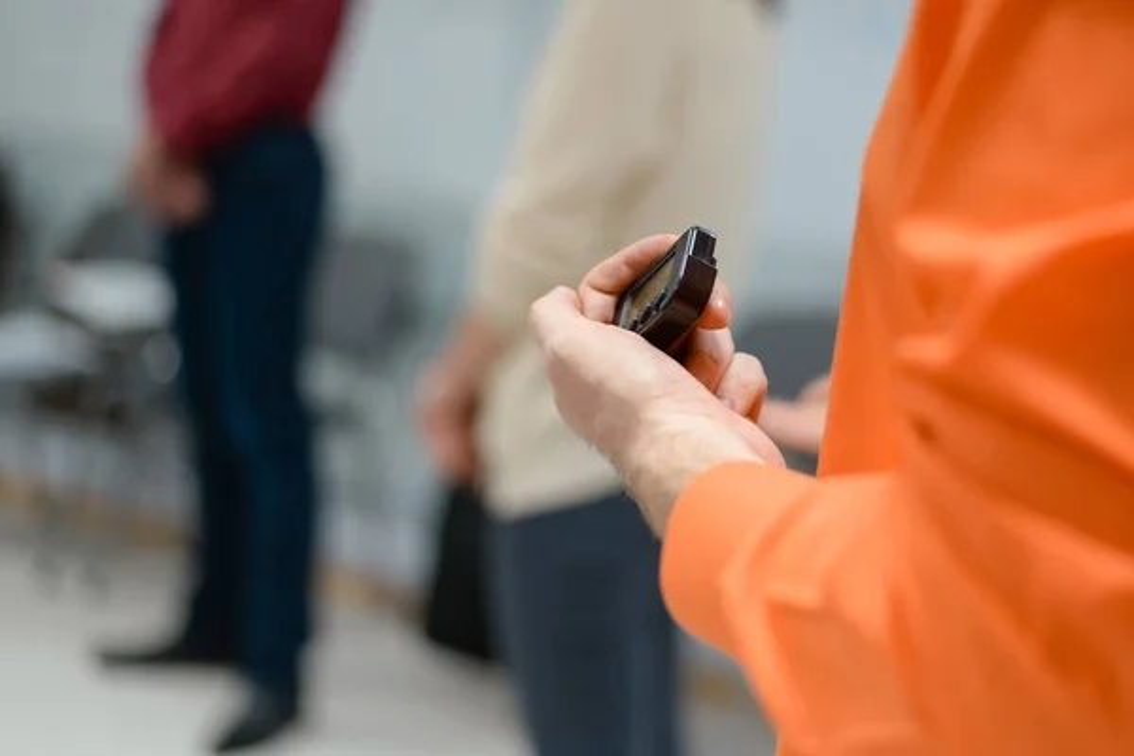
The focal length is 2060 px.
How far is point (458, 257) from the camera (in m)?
4.13
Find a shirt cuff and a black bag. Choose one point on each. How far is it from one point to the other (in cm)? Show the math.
Shirt cuff: pixel (721, 539), depth ≈ 137.9 cm
Black bag: pixel (460, 579), depth ≈ 378.5 cm
Gap across the image ≈ 39.7 cm
Depth gap = 378.5 - 137.9 = 240.6 cm
Straight-line distance = √(gap across the image² + depth gap²) = √(39.7² + 240.6²) = 243.9 cm
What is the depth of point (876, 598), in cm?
132.5
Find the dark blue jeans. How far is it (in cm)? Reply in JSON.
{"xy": [250, 399], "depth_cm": 311.3}
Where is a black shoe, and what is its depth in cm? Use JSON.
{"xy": [169, 656], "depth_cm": 360.8}
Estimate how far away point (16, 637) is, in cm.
373.9
